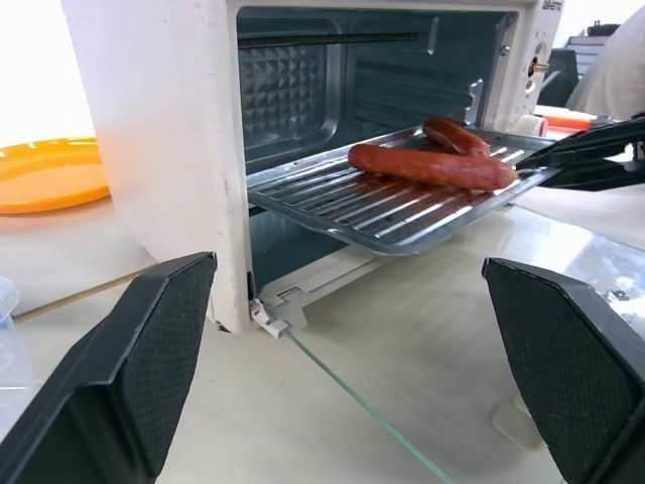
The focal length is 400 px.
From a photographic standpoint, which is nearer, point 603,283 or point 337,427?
point 337,427

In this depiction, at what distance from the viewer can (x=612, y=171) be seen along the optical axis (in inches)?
10.34

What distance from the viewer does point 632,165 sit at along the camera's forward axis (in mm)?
254

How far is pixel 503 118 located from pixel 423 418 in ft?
0.899

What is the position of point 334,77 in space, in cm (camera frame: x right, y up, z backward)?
(1.4, 19.8, -47.1)

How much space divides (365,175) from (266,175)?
0.075 metres

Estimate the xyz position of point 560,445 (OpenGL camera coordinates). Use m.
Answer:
(0.043, -0.036, -0.071)

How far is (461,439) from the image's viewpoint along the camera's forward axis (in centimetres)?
20.9

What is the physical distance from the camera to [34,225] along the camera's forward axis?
15.68 inches

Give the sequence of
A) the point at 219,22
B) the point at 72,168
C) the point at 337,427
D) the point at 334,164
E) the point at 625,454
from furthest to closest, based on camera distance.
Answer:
the point at 72,168, the point at 334,164, the point at 337,427, the point at 219,22, the point at 625,454

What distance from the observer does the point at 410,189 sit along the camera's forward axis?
26.6 centimetres

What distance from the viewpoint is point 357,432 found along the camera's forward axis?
0.698ft

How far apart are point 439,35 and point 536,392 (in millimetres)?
370

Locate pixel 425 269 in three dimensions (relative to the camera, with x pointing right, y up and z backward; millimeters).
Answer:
(89, -22, -341)

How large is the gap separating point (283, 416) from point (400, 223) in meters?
0.125

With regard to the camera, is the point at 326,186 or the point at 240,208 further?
the point at 326,186

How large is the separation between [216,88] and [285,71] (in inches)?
11.72

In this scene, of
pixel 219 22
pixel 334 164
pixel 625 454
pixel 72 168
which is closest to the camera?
pixel 625 454

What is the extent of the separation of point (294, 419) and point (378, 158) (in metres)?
0.178

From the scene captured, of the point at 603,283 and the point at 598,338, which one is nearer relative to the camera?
the point at 598,338

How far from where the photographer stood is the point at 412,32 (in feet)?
1.225

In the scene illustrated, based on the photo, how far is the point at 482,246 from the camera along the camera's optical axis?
1.235 ft

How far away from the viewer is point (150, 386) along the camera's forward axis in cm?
6.5
